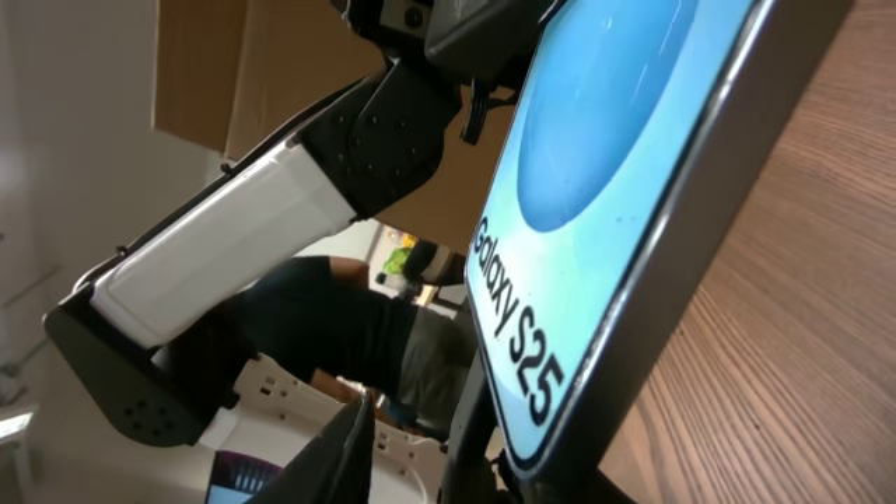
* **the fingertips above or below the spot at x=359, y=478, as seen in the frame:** above
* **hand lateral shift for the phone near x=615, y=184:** right: 2.0 centimeters
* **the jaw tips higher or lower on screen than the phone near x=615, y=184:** lower
